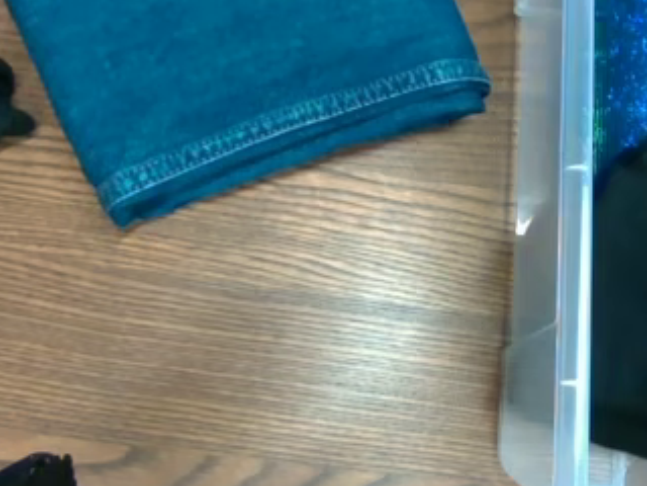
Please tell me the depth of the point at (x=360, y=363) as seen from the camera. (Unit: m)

0.357 metres

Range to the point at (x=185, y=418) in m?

0.349 metres

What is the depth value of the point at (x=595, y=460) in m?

0.341 metres

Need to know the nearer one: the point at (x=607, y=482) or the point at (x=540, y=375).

the point at (x=540, y=375)

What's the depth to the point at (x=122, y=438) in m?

0.346 metres

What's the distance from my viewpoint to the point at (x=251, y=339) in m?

0.358 metres

